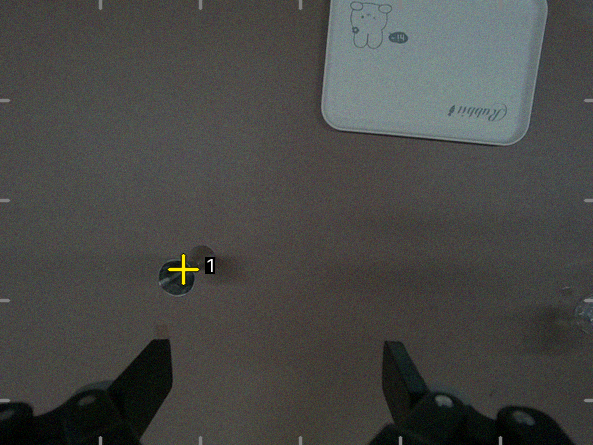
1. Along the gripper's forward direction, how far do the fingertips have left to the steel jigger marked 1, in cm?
31 cm
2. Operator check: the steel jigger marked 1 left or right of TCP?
Left
